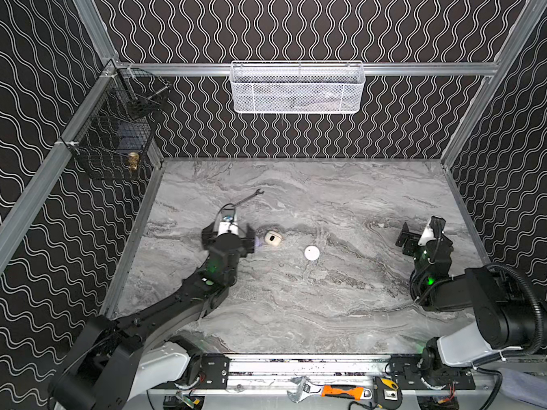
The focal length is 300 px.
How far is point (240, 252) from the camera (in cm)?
66.7
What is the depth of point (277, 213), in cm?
107.0
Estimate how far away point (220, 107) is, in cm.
109.3
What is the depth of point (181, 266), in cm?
94.5
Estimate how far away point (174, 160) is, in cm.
124.7
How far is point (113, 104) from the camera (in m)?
0.964
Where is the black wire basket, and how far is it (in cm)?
(114, 140), 95.7 cm
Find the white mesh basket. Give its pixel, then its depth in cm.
(275, 86), 61.1 cm
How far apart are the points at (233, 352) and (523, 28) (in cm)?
118.2
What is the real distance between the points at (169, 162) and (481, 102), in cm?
117.6
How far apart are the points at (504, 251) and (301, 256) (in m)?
0.625
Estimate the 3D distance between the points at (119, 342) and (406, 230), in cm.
72.5
